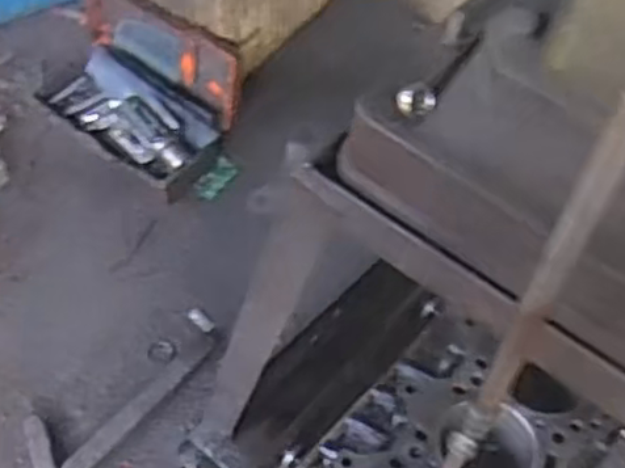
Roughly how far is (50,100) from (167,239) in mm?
379

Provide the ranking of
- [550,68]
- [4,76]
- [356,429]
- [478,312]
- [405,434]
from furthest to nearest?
[4,76], [356,429], [405,434], [478,312], [550,68]

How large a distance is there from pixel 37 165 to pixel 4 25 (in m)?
0.38

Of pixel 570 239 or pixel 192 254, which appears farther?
pixel 192 254

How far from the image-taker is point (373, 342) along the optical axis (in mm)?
1326

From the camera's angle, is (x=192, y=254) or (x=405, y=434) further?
(x=192, y=254)

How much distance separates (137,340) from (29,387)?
0.652 ft

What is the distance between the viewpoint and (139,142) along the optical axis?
5.460 feet

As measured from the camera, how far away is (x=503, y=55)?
0.63 meters

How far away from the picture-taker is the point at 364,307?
1.50 metres

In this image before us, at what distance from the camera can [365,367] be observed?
1301 mm

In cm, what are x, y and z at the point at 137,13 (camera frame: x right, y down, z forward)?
(-33.2, -41.6, 168.5)

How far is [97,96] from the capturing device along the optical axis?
68.30 inches

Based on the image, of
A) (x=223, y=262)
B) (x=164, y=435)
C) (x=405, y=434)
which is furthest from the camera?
(x=223, y=262)

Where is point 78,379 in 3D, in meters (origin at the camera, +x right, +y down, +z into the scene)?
(-0.392, 0.243, 1.454)

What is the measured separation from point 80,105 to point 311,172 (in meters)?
1.12

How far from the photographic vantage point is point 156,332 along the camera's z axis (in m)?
1.53

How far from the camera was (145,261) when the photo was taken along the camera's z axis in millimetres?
1601

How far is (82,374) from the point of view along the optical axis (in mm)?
1463

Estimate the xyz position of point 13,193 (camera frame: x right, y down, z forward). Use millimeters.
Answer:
(-561, -78, 1638)

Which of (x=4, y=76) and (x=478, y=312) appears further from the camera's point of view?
(x=4, y=76)

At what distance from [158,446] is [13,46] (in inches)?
37.46

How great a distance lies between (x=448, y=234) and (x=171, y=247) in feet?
3.31
